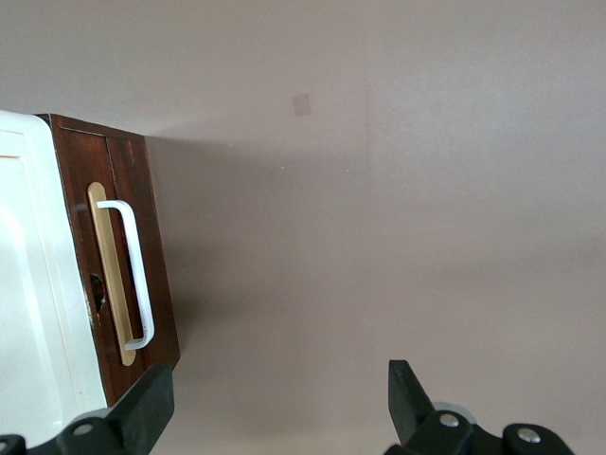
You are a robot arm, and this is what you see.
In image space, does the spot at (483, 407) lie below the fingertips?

Yes.

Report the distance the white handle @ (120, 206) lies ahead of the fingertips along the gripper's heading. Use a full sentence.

Depth-wise, along the approach, the white handle @ (120, 206) lies in front of the fingers by 23.9 centimetres.

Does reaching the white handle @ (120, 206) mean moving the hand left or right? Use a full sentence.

In the photo, the white handle @ (120, 206) is found to the left of the gripper.

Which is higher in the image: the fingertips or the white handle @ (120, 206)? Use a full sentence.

In the image, the white handle @ (120, 206) appears higher than the fingertips.

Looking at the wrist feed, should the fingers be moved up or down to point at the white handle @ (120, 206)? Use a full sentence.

For the fingers to point right at the white handle @ (120, 206), the wrist-cam view says move up.

